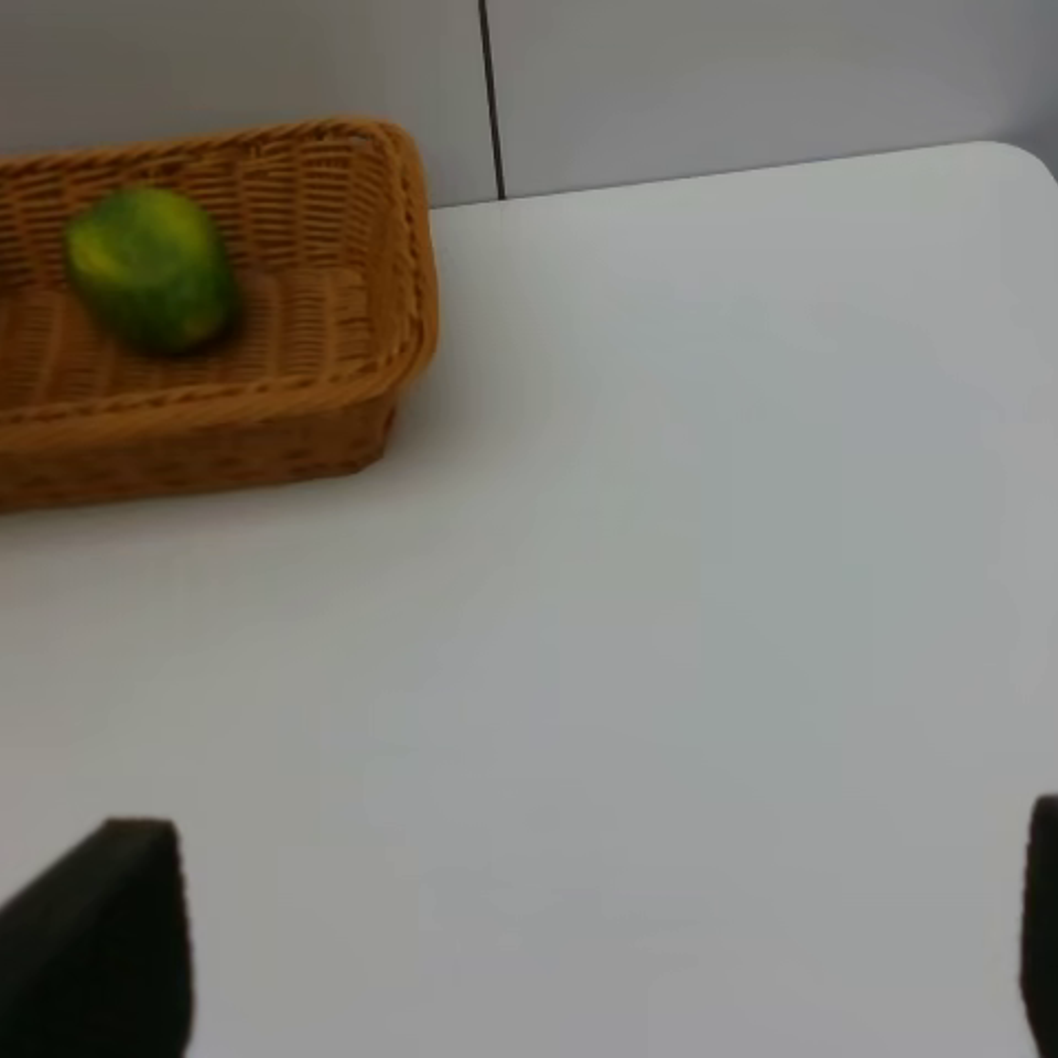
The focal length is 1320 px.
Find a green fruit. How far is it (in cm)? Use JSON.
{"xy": [146, 254], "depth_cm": 54.8}
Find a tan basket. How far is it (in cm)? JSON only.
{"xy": [34, 413], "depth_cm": 48.5}
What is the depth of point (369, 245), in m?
0.61
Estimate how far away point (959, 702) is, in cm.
44.1
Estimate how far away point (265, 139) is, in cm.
59.4
